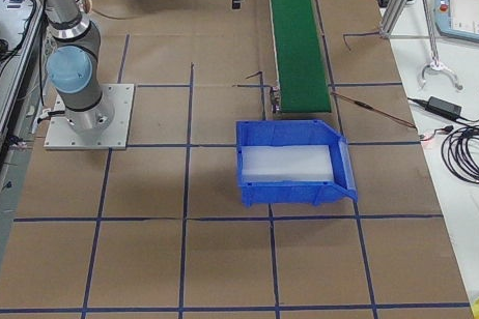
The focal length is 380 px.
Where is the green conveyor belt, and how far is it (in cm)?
(302, 83), 121.1 cm
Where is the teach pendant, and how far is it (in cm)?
(462, 13), 153.0 cm
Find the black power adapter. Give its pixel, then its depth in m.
(438, 106), 1.323 m
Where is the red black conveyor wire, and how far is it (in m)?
(360, 104), 1.253 m
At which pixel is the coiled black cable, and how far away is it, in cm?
(454, 148), 124.8 cm
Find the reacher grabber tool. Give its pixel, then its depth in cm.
(435, 64), 142.5 cm
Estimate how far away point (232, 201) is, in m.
1.088
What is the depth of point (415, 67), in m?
1.428
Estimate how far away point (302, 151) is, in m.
1.122
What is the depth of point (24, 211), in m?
1.074
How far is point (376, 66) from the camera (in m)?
1.336
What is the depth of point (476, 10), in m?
1.542
